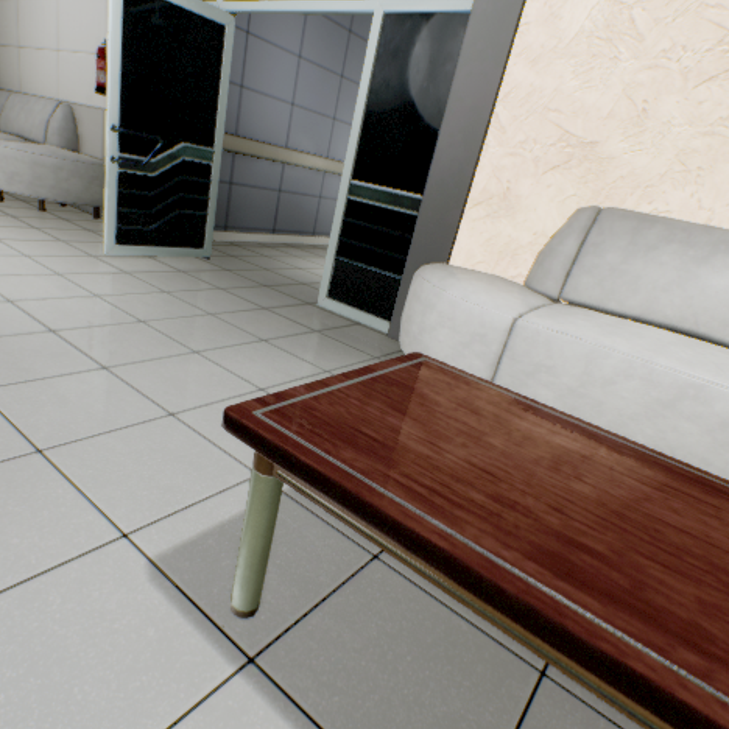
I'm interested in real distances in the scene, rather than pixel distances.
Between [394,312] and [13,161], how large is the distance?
4.36 metres

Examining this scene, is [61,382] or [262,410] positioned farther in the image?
[61,382]

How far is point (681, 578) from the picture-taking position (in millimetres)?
798

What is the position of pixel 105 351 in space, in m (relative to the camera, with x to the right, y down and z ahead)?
(-1.26, -0.06, 2.32)

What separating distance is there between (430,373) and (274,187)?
5.50m

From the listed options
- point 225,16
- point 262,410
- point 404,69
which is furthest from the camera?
point 225,16

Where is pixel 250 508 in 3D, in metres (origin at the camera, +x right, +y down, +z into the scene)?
(-0.25, 0.31, 1.04)

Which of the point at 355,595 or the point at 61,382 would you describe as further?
the point at 61,382

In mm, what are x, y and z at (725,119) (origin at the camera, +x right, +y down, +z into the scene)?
(1636, -1113, 2486)

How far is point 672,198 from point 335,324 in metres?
2.06

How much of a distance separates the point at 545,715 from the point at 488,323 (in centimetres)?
155

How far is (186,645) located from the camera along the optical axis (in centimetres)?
103

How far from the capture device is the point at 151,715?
0.88 meters

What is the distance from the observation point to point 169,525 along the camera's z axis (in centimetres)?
136

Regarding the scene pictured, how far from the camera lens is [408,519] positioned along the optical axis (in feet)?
2.52

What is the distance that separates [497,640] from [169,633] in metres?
0.81

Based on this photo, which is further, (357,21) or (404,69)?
(357,21)

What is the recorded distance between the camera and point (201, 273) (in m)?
4.19

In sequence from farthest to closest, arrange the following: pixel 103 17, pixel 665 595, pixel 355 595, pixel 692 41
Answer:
1. pixel 103 17
2. pixel 692 41
3. pixel 355 595
4. pixel 665 595

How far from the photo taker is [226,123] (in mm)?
5401

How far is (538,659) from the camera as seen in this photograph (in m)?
1.25

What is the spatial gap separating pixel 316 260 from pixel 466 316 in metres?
3.90

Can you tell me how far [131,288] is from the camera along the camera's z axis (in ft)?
11.0
